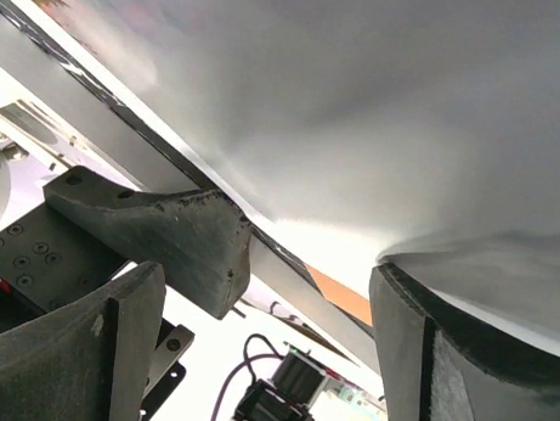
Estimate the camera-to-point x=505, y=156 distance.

About 7.5 cm.

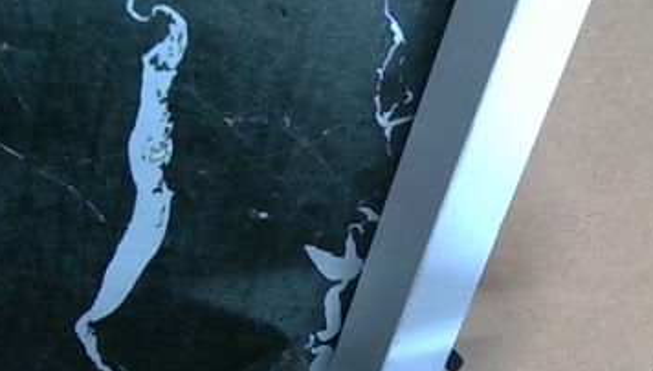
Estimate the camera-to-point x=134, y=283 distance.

About 12.8 cm.

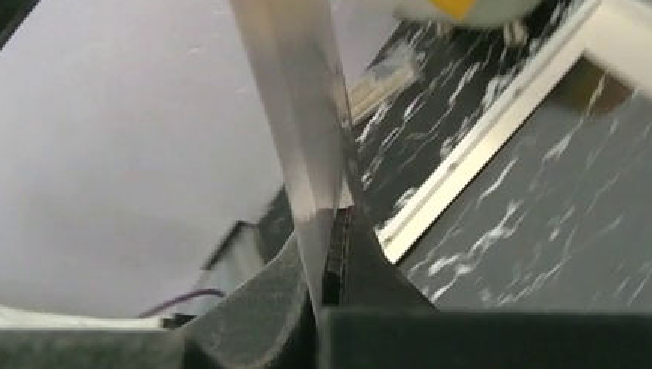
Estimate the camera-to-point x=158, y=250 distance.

About 97.4 cm.

